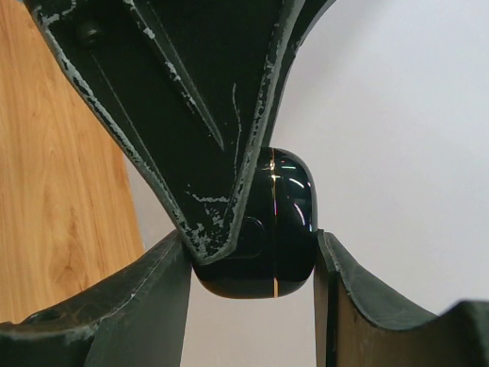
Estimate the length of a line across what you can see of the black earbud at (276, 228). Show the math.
True size ≈ 4.9 cm
Edge pixels: (236, 297), (309, 172)
Size in pixels = √((309 - 236)² + (297 - 172)²) = 145 px
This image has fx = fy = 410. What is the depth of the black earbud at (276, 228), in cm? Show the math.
Depth = focal length · true size / size in pixels = 410 · 4.9 / 145 = 13.9 cm
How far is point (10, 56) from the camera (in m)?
0.57
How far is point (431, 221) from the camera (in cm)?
50.5
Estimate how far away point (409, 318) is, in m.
0.07
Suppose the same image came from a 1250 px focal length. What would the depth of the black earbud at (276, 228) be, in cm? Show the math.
Depth = focal length · true size / size in pixels = 1250 · 4.9 / 145 = 42.2 cm
